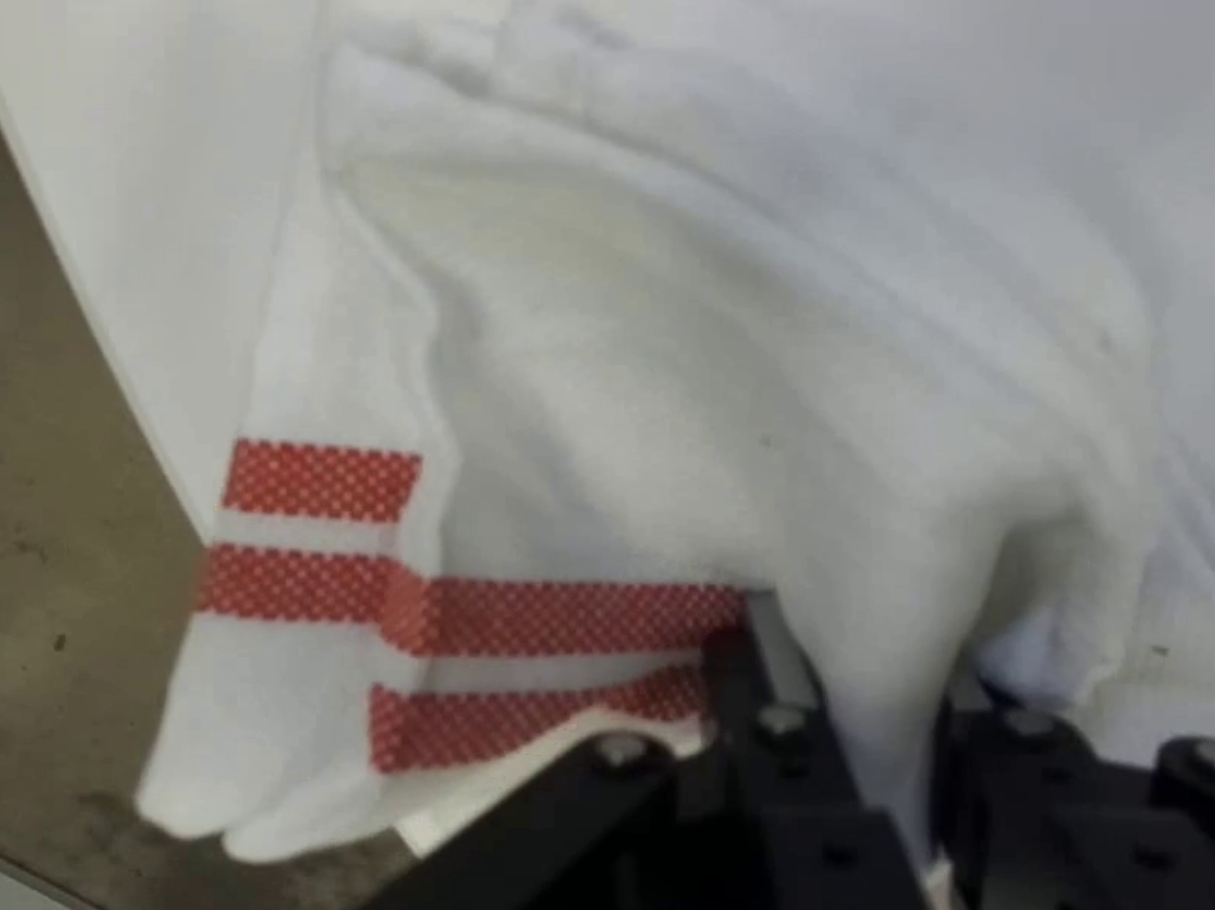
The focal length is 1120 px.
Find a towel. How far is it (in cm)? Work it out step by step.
Pixel: (684, 362)
Edges: (251, 394), (1134, 616)
Apparent span = √((1134 − 251)² + (616 − 394)²) = 910 px
Physical span ≈ 12.4 cm
Distance = focal length × physical span ÷ apparent span = 1120 × 12.4 ÷ 910 = 15.3 cm
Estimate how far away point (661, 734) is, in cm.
16.8
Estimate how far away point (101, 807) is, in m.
1.358
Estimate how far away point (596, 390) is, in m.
0.157
